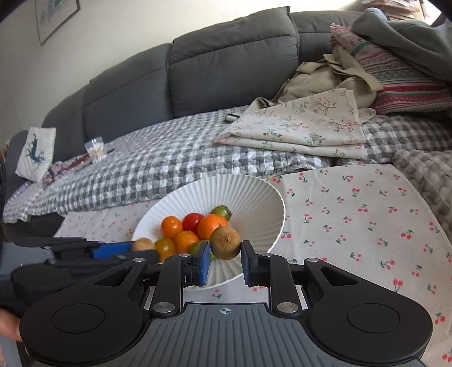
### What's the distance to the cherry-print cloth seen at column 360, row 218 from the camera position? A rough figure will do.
0.24 metres

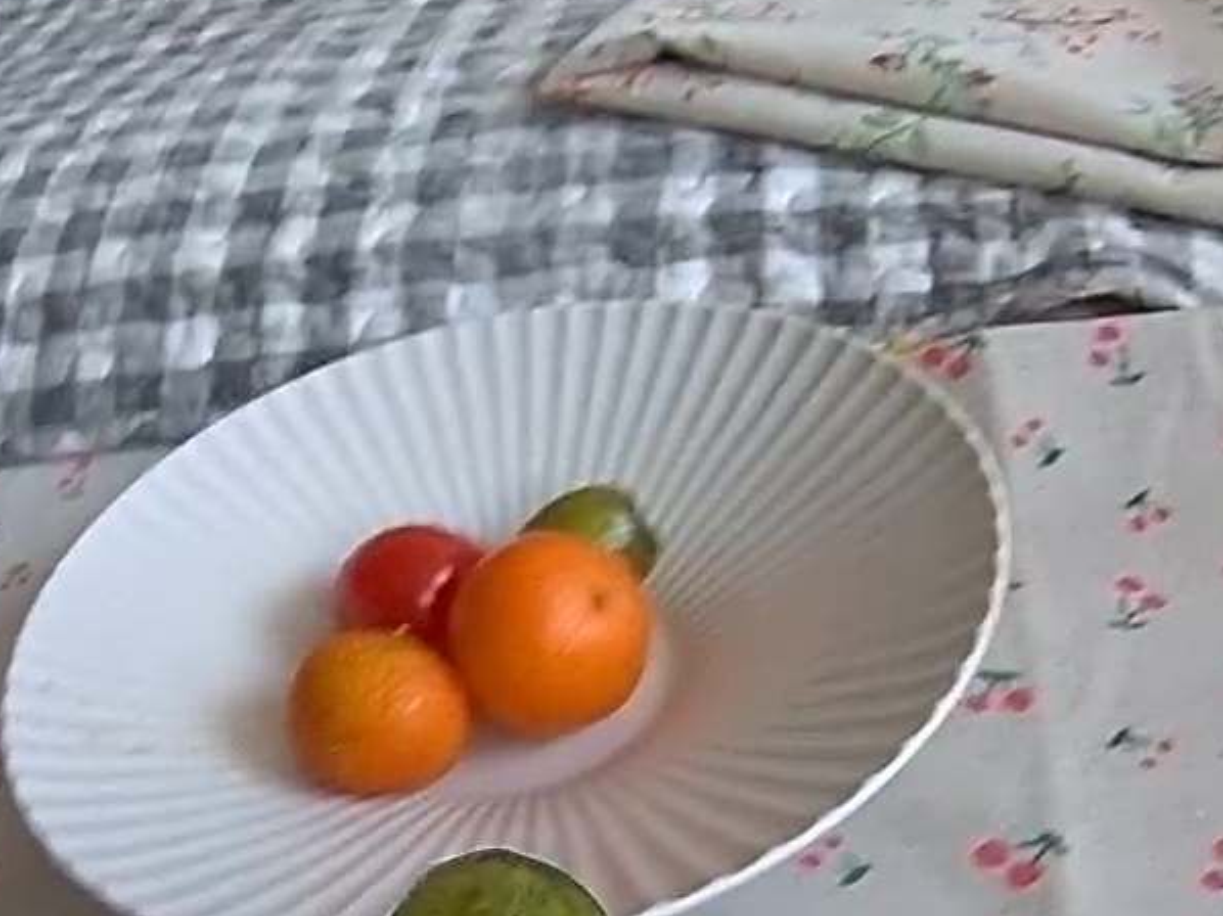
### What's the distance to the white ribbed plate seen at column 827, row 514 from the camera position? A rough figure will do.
0.33 metres

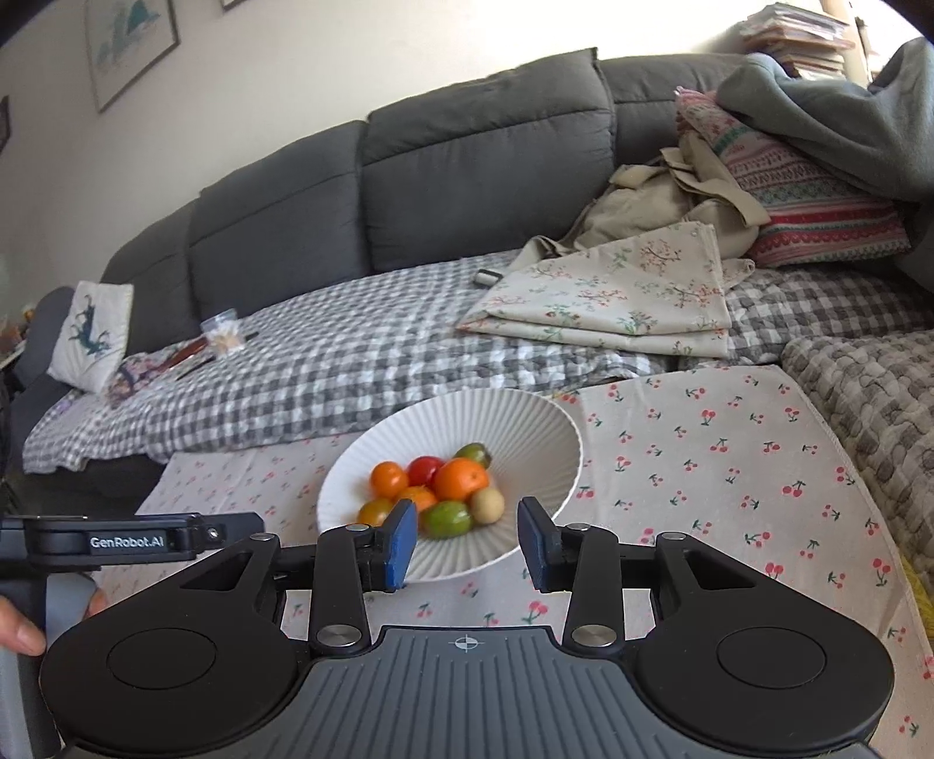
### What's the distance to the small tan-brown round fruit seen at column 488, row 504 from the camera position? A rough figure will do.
0.30 metres

